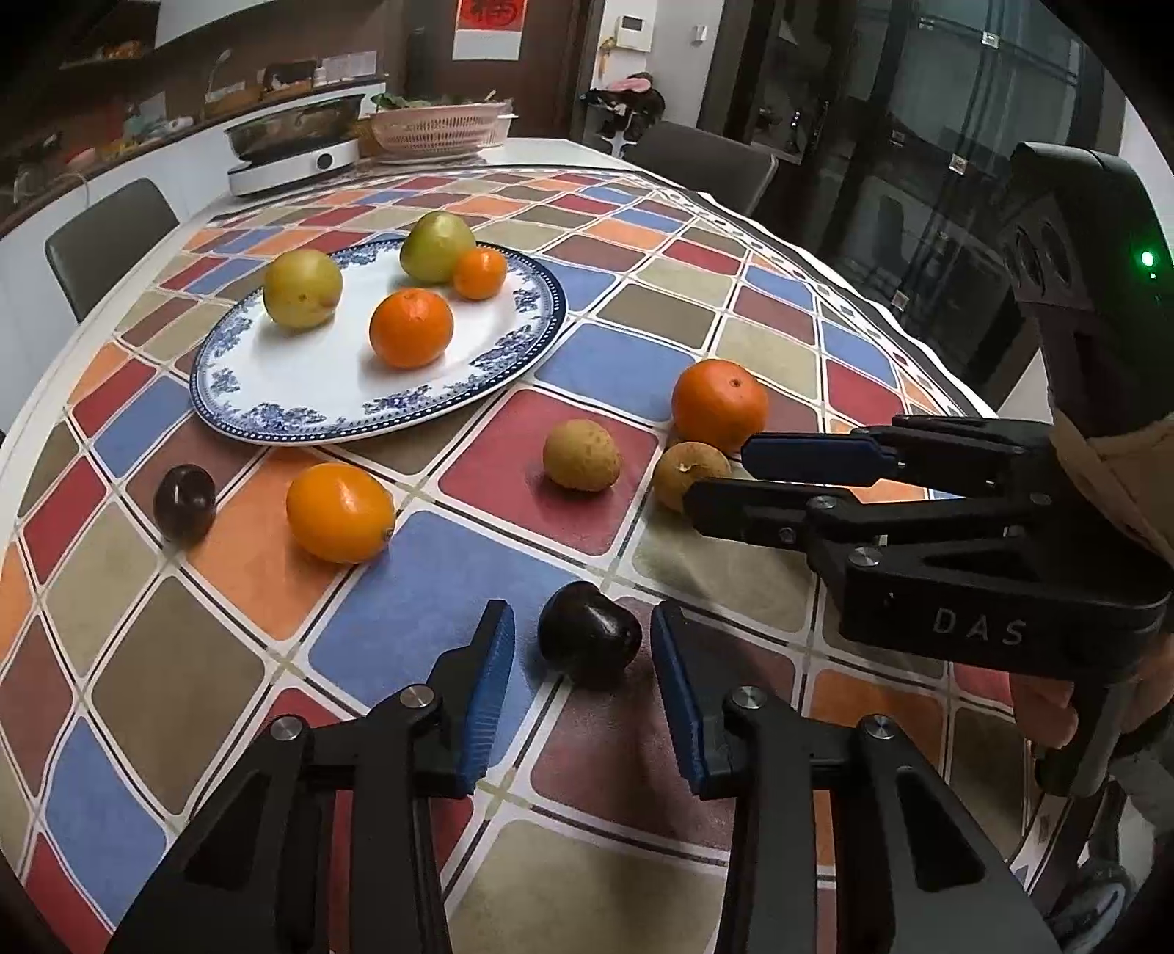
Q1. Which side of the image centre has room free of the blue-and-white plate at 266,382, right or left?
1: right
2: left
A1. 1: right

Q2. Would the part of the blue-and-white plate at 266,382 be in the half of this photo touching the neighbouring image if the neighbour went on the right?
1: no
2: yes
A2. 1: no

Q3. If a depth image from this camera shows near things brighter, would the bigger orange at 719,402 appear darker than the dark round fruit at 588,637?
1: no
2: yes
A3. 2: yes

